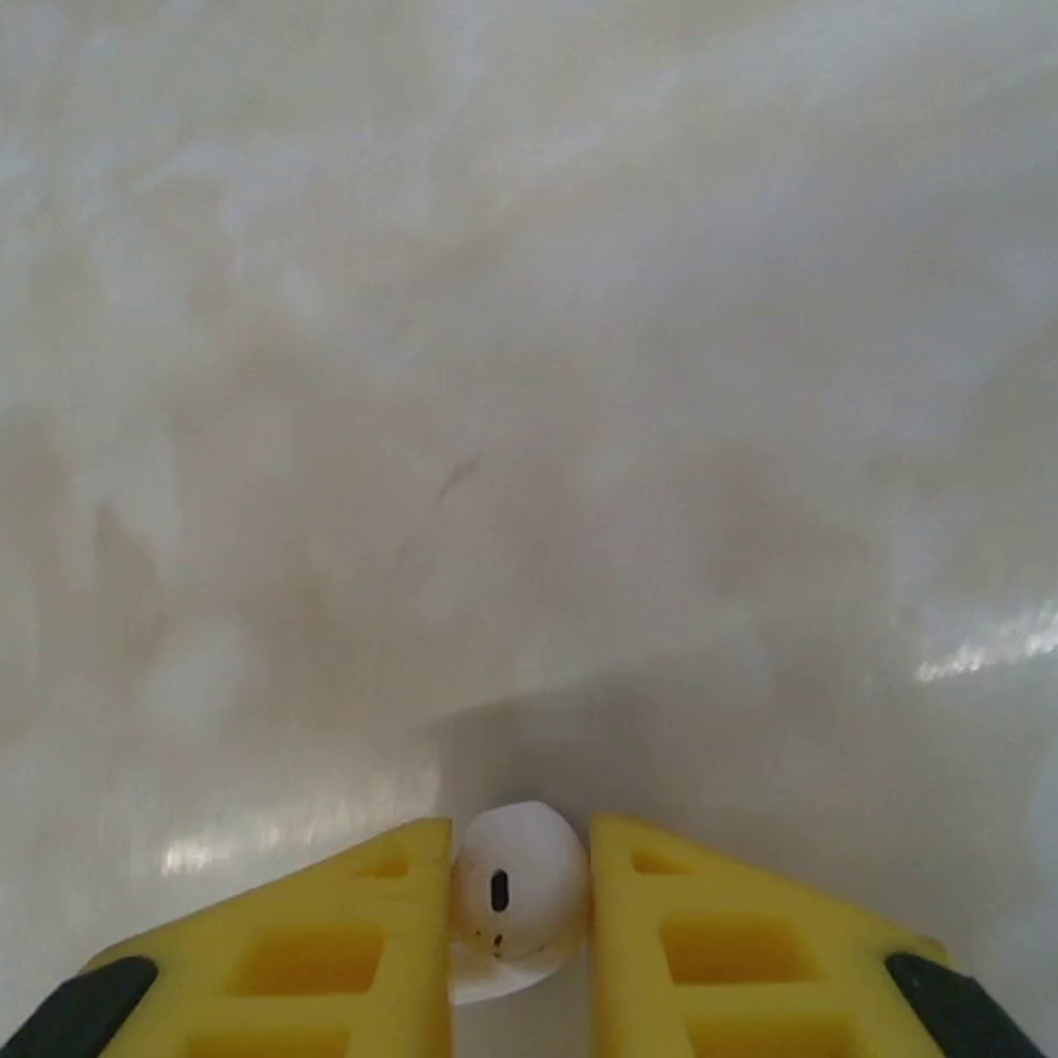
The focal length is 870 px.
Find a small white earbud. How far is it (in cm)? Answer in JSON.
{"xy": [516, 893], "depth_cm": 8.5}
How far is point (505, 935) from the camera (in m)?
0.09
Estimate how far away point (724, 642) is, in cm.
9.3
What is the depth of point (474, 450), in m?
0.10
